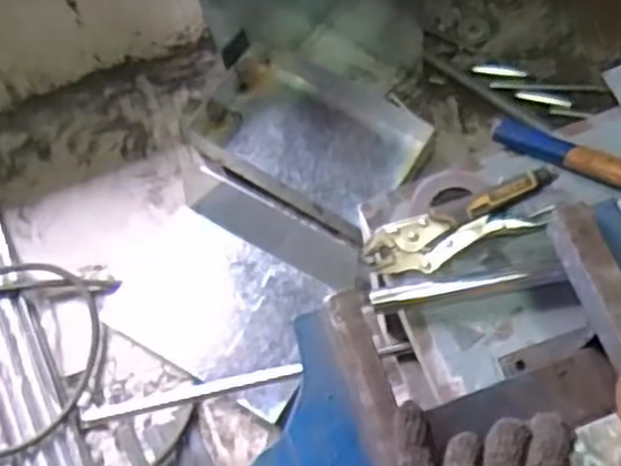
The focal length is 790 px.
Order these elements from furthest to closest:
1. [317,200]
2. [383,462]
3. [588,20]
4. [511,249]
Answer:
[588,20] → [317,200] → [511,249] → [383,462]

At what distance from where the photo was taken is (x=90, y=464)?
130.0 cm

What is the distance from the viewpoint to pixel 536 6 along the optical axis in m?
1.500

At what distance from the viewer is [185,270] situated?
1.404m

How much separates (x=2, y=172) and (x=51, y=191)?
10.4cm

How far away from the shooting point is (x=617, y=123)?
2.809 ft

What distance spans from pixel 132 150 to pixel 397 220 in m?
0.804

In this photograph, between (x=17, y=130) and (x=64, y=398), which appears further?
(x=17, y=130)

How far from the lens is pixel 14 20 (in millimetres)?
1344

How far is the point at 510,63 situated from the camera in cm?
149.2

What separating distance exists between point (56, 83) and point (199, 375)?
0.627 m

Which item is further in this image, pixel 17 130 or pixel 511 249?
pixel 17 130

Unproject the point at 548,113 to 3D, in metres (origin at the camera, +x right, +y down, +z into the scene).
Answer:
(0.442, -0.222, 1.449)

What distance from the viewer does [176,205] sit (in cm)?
145.7

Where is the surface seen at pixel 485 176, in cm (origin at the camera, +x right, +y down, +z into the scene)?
(18.6, -6.0, 83.2)

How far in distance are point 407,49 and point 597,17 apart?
373 mm

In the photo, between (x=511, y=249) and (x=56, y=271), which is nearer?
(x=511, y=249)

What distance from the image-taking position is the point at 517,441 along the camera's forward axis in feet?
1.537

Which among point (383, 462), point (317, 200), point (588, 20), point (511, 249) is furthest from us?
point (588, 20)

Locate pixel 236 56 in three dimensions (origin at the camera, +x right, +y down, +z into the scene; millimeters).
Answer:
(-128, -308, 1383)

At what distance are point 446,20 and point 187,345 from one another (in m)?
0.805

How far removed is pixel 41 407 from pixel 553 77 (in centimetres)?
108.1

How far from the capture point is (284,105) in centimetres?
139.6
